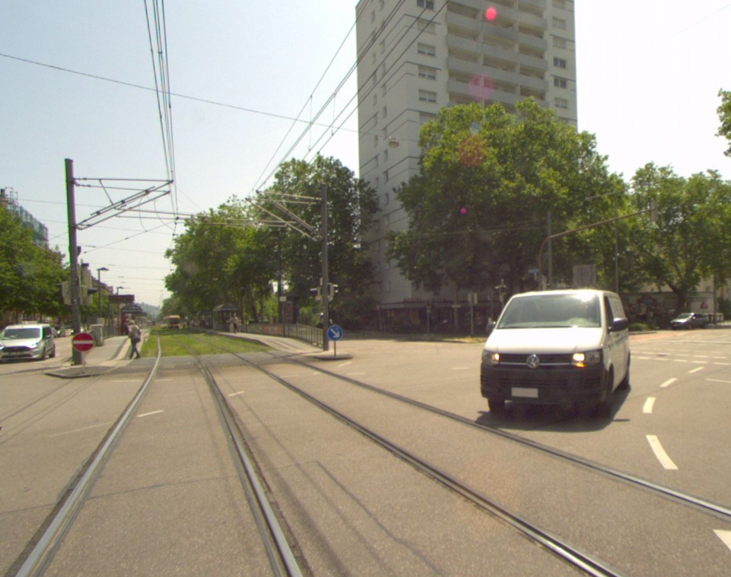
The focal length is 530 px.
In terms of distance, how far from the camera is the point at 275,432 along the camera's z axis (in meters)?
7.87

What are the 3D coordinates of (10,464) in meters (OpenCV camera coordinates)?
(-4.28, 2.20, 7.23)

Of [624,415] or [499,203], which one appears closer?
[624,415]

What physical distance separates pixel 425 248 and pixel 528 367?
3977 centimetres

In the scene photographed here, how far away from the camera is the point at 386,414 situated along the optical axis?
8.81 m

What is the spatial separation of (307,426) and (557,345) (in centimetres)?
397

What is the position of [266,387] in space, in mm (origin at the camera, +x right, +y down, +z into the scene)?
(-2261, 2435, 13298)

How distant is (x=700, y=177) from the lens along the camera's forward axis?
52.6 metres

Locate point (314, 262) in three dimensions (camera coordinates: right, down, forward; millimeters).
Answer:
(-5289, -2851, 62853)

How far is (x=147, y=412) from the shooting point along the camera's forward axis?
10.4 m

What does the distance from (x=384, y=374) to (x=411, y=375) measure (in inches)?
35.7

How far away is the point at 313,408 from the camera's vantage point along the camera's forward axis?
10032mm

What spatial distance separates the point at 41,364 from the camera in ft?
84.1

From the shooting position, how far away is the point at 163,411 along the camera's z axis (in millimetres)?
10513

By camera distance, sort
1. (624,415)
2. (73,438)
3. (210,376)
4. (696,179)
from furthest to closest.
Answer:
(696,179) > (210,376) > (73,438) > (624,415)

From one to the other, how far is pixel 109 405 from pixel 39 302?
66257mm

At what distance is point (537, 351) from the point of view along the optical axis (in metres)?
7.29

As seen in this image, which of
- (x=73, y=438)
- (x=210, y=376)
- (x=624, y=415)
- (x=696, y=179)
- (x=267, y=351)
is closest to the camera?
(x=624, y=415)

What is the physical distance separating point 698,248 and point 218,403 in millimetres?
60427

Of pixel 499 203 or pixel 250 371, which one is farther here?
pixel 499 203

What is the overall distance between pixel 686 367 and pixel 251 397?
11.3 metres

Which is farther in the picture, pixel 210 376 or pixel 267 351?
pixel 267 351

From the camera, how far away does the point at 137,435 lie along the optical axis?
835 cm
